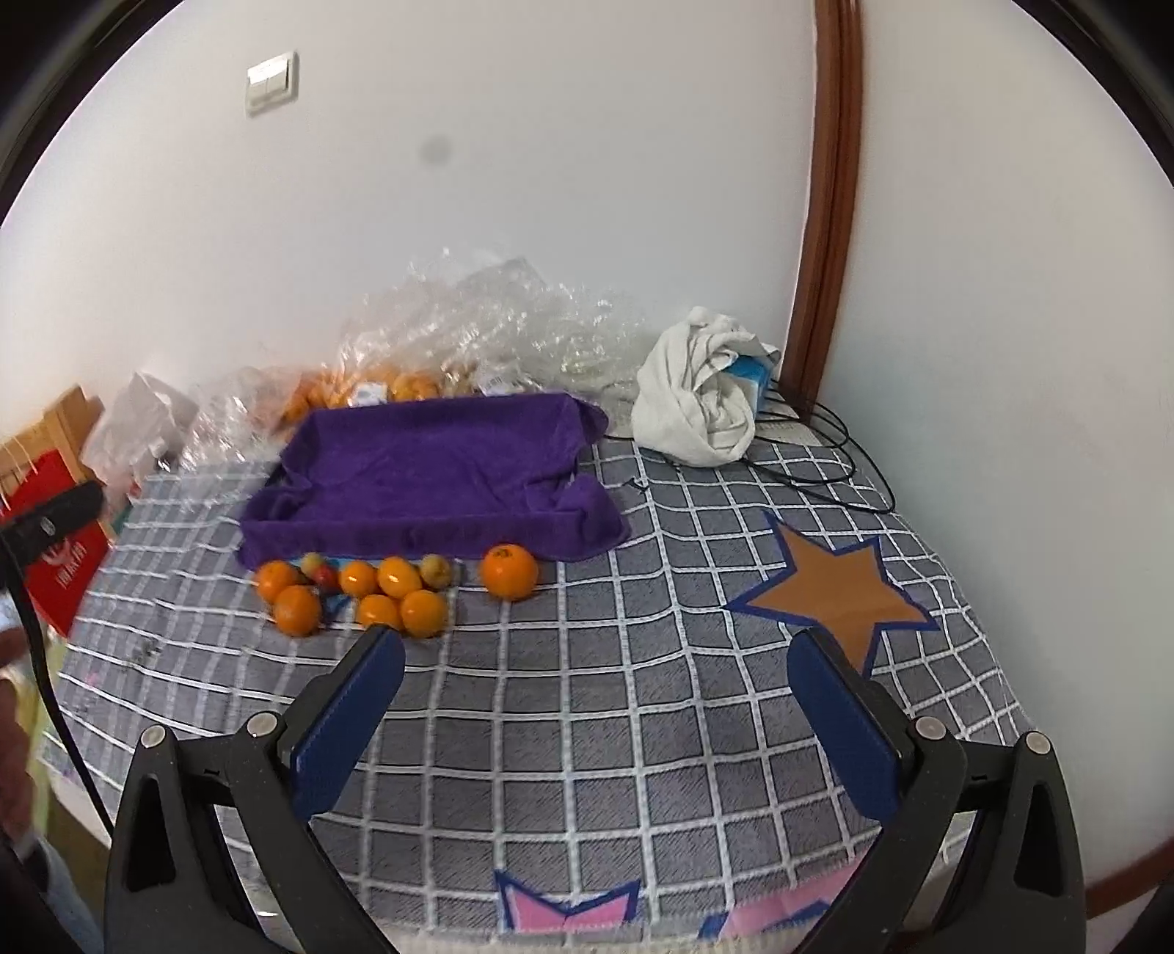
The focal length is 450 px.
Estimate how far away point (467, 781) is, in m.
0.22
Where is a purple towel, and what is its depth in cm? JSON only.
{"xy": [450, 475], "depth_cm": 44.0}
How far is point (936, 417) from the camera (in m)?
0.41
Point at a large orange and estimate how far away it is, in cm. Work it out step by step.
Pixel: (507, 568)
Edge pixels: (482, 558), (535, 585)
Size in the image = √((535 − 482)² + (585 − 558)²) = 59 px
Real size ≈ 4.4 cm
Distance from the camera = focal length × real size ÷ size in the image = 450 × 4.4 ÷ 59 = 33.6 cm
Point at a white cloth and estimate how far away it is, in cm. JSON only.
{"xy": [695, 415], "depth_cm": 43.6}
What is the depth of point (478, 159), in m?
0.45
